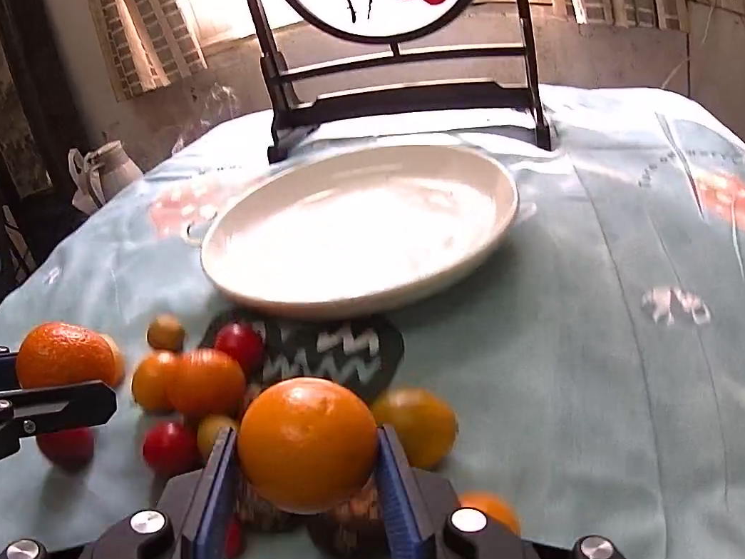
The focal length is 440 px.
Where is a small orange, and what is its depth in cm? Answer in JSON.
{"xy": [306, 442], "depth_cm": 10.6}
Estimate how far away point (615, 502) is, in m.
0.143
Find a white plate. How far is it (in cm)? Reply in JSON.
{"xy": [369, 230], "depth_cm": 35.2}
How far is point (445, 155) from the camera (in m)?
0.376
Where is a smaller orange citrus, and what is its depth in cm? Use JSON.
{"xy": [207, 385], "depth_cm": 23.0}
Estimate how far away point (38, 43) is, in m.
1.135
